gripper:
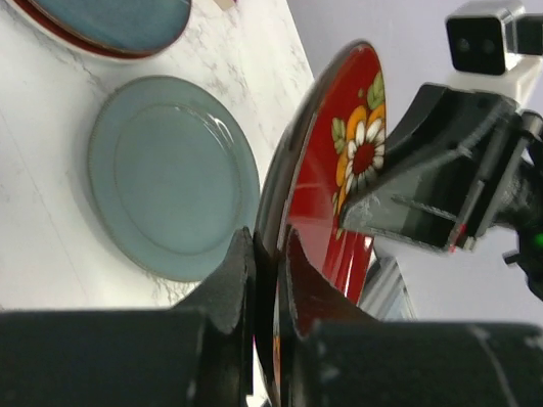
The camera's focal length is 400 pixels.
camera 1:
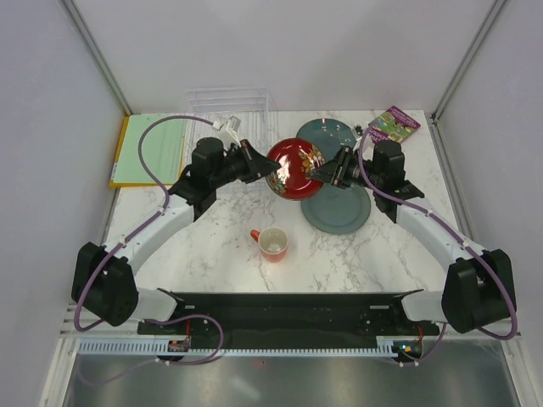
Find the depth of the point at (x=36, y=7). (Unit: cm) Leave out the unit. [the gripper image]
30.8
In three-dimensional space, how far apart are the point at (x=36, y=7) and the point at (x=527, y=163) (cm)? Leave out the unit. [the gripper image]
38.6
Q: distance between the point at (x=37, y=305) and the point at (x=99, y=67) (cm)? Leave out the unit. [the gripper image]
22.6
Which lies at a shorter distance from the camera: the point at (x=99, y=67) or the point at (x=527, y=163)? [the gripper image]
point at (x=527, y=163)
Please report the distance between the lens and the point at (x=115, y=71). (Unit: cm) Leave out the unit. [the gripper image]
40.0
